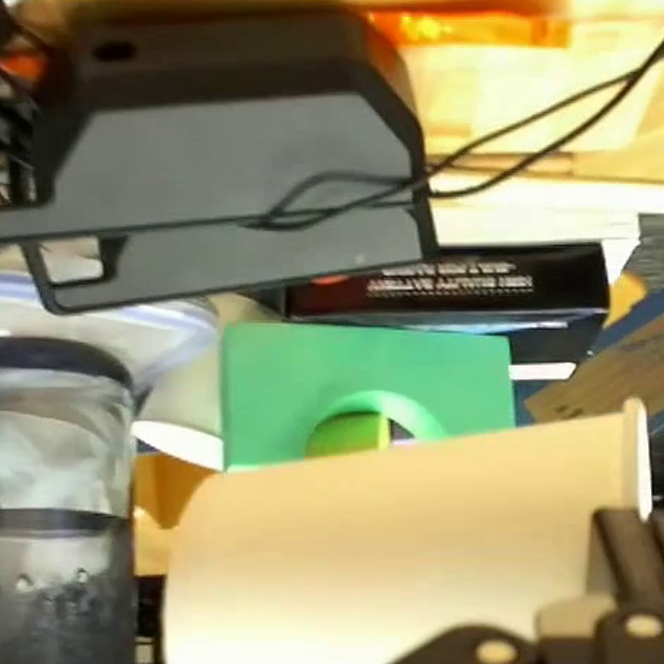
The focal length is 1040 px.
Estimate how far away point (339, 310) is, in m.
0.530
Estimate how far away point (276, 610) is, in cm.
17.7
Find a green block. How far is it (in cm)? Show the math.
Pixel: (309, 373)
Edge pixels: (221, 398), (508, 374)
Size in pixels = sqrt((508 - 221)^2 + (398 - 374)^2) = 288 px
True size ≈ 15.2 cm
Distance = focal length * true size / size in pixels = 1040 * 15.2 / 288 = 54.9 cm
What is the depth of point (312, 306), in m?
0.530
